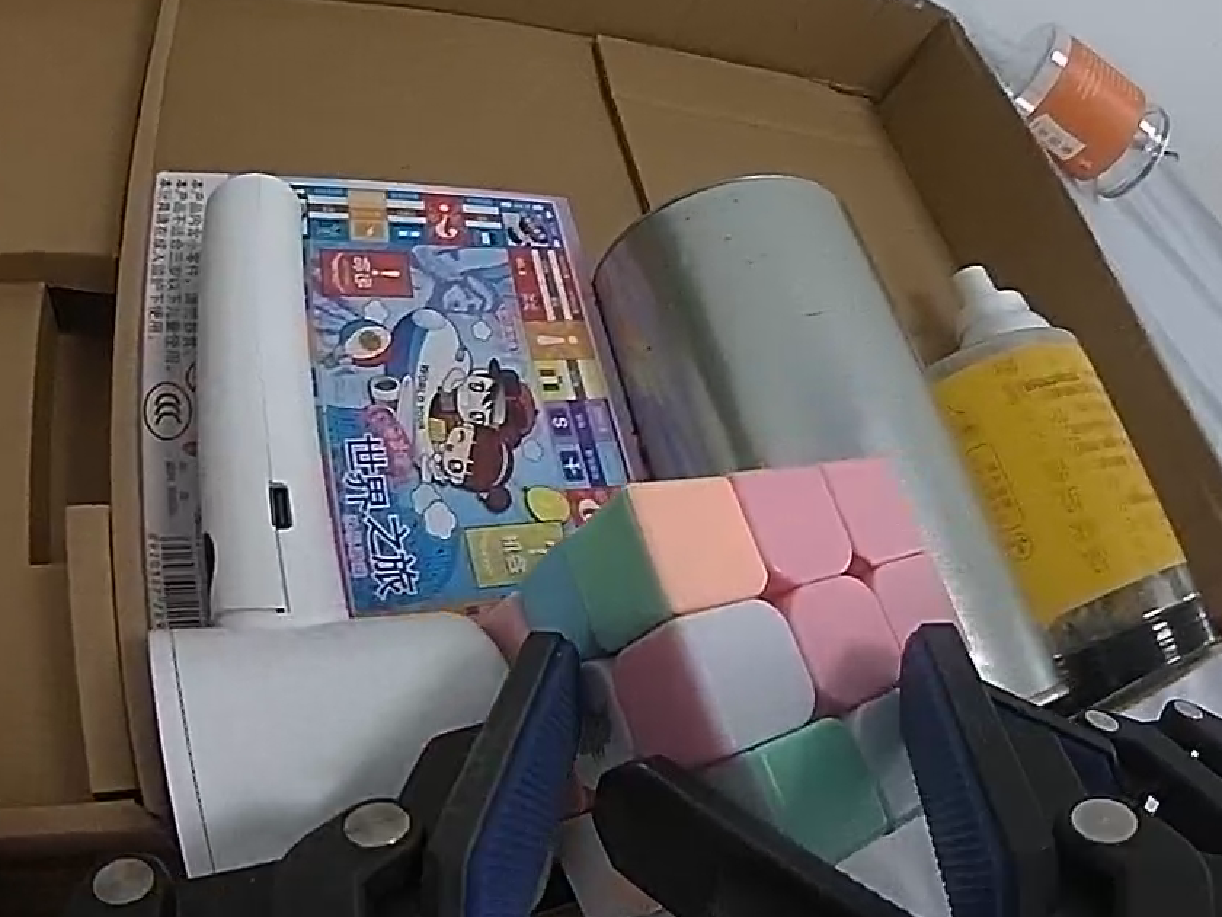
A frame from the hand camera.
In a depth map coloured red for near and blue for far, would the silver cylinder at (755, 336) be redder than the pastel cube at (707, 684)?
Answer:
No
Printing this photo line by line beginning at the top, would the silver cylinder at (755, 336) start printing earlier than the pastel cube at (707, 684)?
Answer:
Yes
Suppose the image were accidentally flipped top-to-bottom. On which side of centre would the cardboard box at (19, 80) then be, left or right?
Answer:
Left
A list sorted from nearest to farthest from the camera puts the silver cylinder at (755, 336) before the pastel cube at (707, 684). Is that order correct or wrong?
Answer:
Wrong
